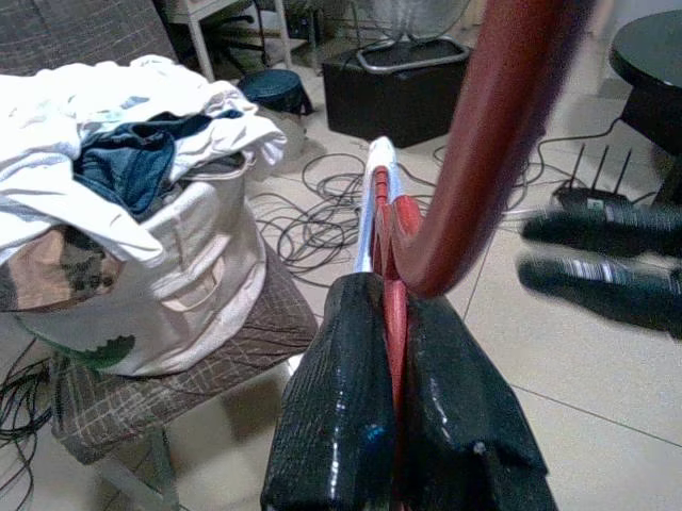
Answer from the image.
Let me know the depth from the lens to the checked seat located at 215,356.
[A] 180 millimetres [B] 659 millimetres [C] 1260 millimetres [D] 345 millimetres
[B] 659 millimetres
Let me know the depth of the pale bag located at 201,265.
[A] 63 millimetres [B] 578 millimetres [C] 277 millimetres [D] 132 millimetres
[B] 578 millimetres
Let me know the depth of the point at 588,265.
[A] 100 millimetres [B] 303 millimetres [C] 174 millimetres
[C] 174 millimetres
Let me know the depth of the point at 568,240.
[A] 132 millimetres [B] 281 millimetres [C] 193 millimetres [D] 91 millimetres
[C] 193 millimetres
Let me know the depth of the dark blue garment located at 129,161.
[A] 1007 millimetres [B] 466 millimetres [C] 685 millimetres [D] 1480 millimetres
[B] 466 millimetres
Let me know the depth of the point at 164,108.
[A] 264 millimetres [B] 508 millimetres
[B] 508 millimetres
